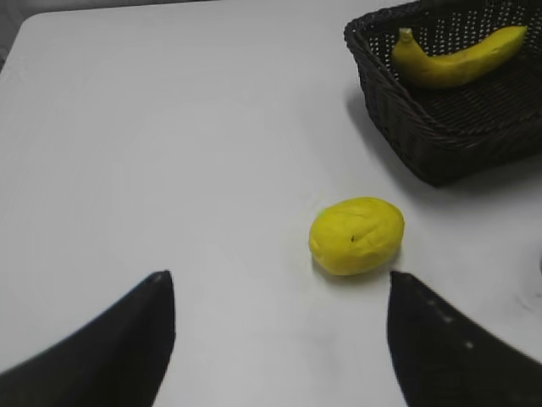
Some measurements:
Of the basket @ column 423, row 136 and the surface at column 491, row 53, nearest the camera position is the basket @ column 423, row 136.
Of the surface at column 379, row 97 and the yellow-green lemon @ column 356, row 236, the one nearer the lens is the yellow-green lemon @ column 356, row 236.
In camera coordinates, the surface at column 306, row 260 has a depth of 38 cm.
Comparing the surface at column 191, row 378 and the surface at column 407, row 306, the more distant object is the surface at column 191, row 378.
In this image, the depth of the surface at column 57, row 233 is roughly 41 cm.
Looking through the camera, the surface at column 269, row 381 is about 32 cm away.
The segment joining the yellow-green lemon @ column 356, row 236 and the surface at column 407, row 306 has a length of 23 cm.
